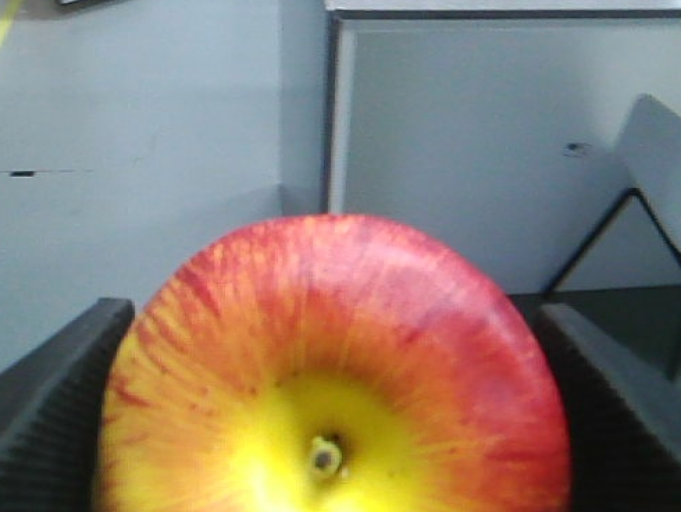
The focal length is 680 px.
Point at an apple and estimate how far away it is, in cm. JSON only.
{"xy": [328, 376], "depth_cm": 9.3}
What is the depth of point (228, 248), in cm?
10.4
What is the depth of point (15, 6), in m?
2.784
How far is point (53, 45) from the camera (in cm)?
255.7
